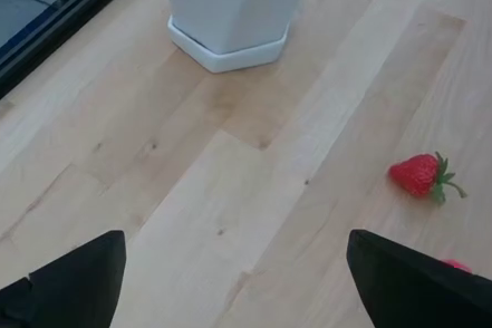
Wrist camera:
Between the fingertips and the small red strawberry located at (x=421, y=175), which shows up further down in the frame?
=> The fingertips.
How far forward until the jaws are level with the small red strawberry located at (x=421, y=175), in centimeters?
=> About 17.1 cm.
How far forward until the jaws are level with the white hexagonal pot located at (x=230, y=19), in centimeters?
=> About 23.7 cm.
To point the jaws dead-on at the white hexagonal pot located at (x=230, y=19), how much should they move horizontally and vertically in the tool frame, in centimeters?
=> 0.9 cm to the right and 8.4 cm up.
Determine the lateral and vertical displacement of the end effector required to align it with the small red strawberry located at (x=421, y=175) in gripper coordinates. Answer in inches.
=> 6.2 in to the right and 1.3 in down.
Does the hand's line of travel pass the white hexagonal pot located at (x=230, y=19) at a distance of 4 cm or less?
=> Nope.
